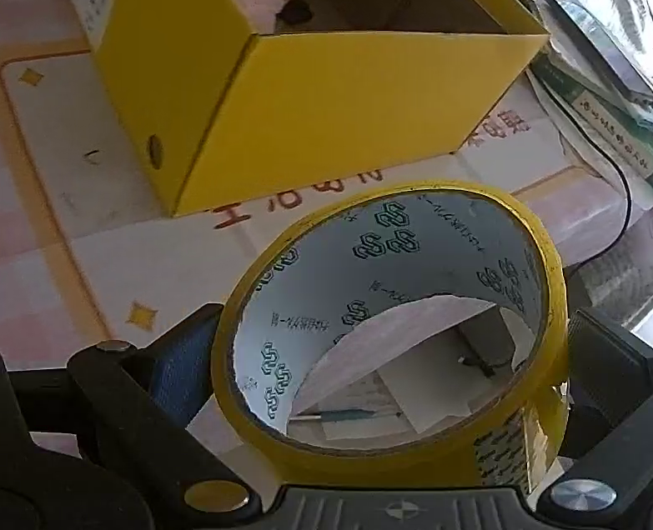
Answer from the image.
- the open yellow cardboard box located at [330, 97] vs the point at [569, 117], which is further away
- the point at [569, 117]
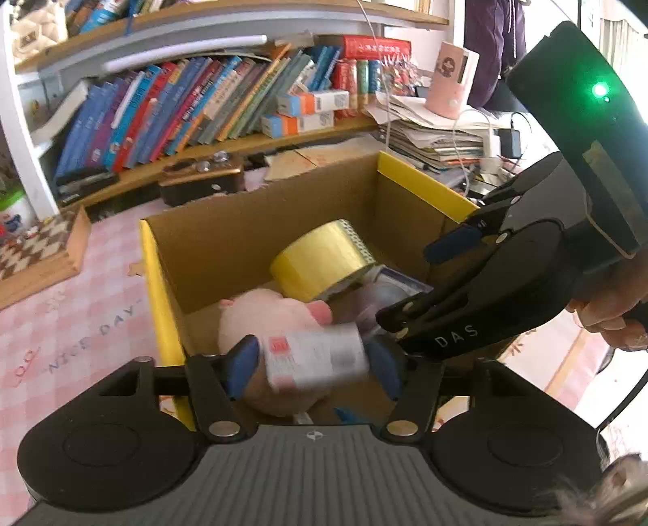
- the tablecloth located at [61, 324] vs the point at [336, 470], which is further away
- the tablecloth located at [61, 324]
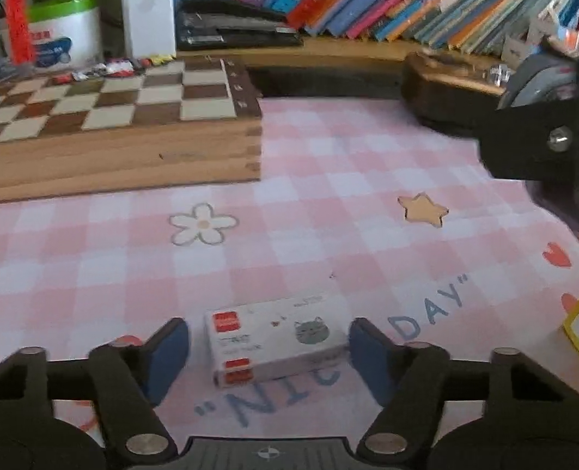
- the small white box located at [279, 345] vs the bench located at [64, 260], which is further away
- the bench
